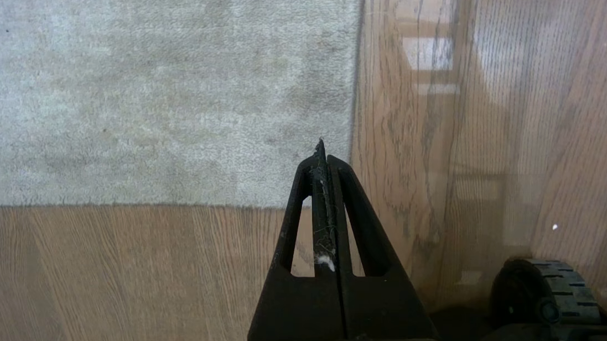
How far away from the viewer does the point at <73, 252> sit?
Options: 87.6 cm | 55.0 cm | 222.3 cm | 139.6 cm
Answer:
55.0 cm
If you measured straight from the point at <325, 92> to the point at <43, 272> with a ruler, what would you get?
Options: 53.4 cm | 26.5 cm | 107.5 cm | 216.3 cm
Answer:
53.4 cm
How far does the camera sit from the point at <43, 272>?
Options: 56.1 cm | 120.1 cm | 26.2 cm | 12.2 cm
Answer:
56.1 cm
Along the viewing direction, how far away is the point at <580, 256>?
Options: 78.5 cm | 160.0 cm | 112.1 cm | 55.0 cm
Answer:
55.0 cm
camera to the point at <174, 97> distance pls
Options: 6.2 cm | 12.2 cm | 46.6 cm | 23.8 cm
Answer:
46.6 cm
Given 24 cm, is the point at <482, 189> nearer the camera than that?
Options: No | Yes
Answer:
No
